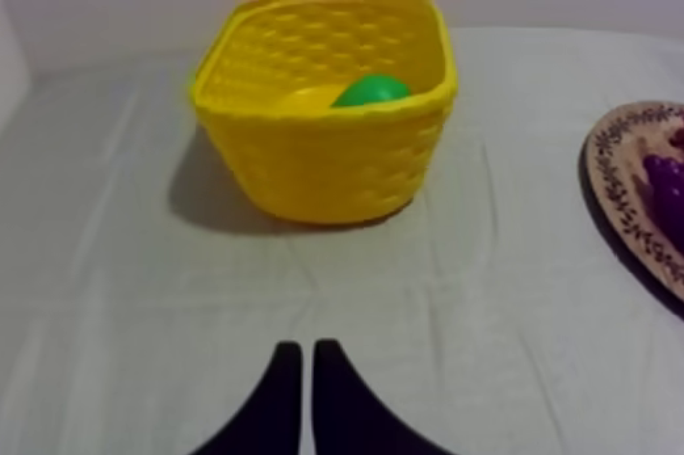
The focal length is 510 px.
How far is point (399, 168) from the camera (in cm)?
34.8
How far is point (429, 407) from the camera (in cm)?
27.7
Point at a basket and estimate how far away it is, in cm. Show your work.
Location: (319, 158)
Edges: (196, 112), (449, 112)
Size in pixels = 449 − 196 = 253 px
Real size ≈ 17.3 cm
Depth = focal length × real size ÷ size in pixels = 510 × 17.3 ÷ 253 = 34.9 cm
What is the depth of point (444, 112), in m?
0.329
